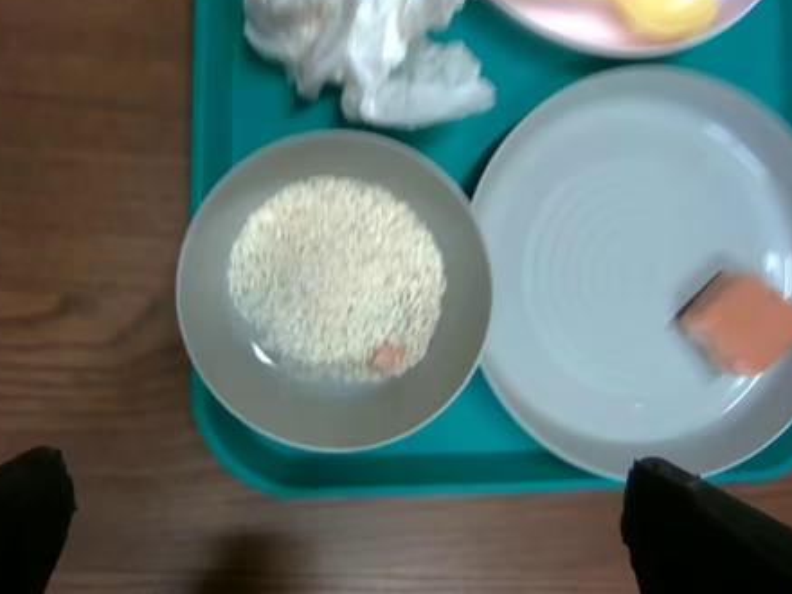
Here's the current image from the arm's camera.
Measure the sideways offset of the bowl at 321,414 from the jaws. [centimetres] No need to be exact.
left 1
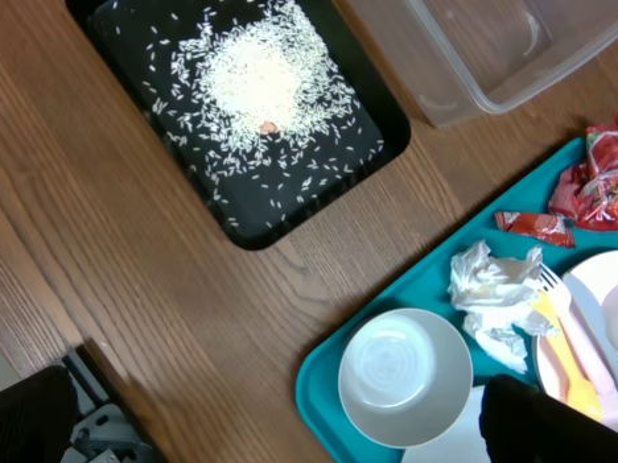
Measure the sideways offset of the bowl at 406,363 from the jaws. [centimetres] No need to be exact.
right 12
